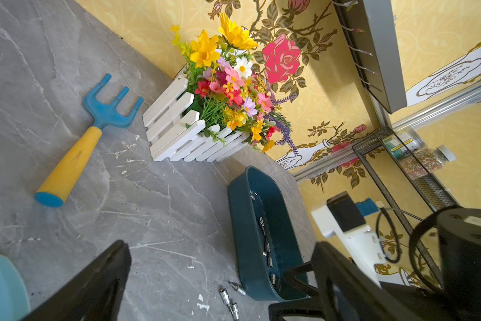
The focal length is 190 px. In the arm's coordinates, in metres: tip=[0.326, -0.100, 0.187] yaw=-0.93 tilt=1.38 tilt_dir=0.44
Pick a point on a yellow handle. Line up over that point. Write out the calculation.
Yellow handle: at (53, 191)
Going straight down, the gripper lands at: (77, 305)
Error right in the picture ≈ -0.067 m
Error up in the picture ≈ 0.072 m
Picture right, in the arm's axes = (cos(yaw), sin(yaw)) = (cos(-0.93), sin(-0.93)) = (0.598, -0.802)
Picture up, in the arm's axes = (-sin(yaw), cos(yaw)) = (0.802, 0.598)
Move = error right · picture right + error up · picture up = -0.067 · (0.598, -0.802) + 0.072 · (0.802, 0.598) = (0.018, 0.097) m
Goal = tip + move = (0.326, -0.100) + (0.018, 0.097) = (0.344, -0.003) m
Length of the move = √(0.018² + 0.097²) = 0.099 m
Lined up to begin with (within 0.02 m)? 0.099 ≥ 0.02, so no
